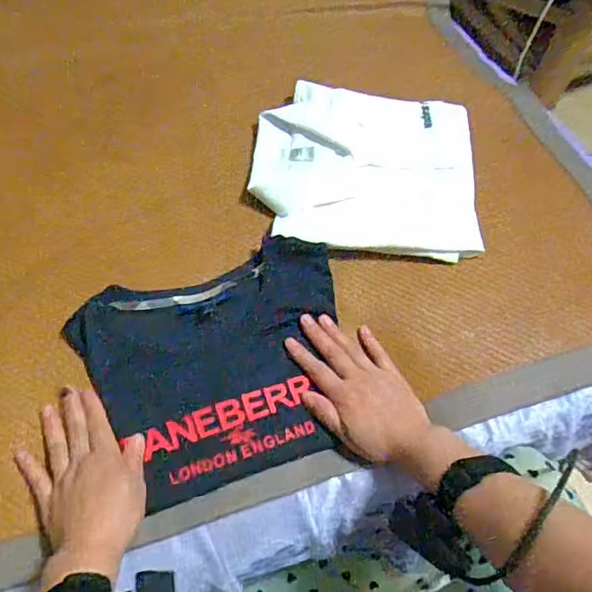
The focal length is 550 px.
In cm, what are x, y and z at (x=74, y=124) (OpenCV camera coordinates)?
(-28.3, -21.9, 69.7)

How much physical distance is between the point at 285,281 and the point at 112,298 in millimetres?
181

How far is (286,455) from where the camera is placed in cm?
50.8

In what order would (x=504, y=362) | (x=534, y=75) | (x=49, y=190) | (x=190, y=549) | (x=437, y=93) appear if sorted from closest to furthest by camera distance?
1. (x=190, y=549)
2. (x=504, y=362)
3. (x=49, y=190)
4. (x=437, y=93)
5. (x=534, y=75)

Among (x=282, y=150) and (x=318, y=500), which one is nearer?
(x=318, y=500)

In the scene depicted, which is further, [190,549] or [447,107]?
[447,107]

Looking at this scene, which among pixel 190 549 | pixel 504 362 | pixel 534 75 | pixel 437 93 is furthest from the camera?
pixel 534 75

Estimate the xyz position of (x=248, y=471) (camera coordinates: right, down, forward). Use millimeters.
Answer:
(-43, 161, 501)

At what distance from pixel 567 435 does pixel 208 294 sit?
0.403 metres

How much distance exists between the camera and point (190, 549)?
49.2 centimetres

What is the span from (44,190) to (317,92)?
1.170 ft

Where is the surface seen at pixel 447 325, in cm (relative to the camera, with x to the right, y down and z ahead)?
(16.1, 3.2, 58.2)

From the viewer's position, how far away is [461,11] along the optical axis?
123.8cm

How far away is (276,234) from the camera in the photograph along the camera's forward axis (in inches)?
23.87

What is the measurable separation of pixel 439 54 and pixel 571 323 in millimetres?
434

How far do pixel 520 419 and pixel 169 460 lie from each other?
0.347 metres

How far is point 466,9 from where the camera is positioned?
4.024ft

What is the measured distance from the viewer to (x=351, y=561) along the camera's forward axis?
0.609m

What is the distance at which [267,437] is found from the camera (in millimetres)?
508

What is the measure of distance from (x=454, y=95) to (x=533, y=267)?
27.3cm

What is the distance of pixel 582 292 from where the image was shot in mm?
588

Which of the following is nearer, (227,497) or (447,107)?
(227,497)

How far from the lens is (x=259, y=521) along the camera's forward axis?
511 mm
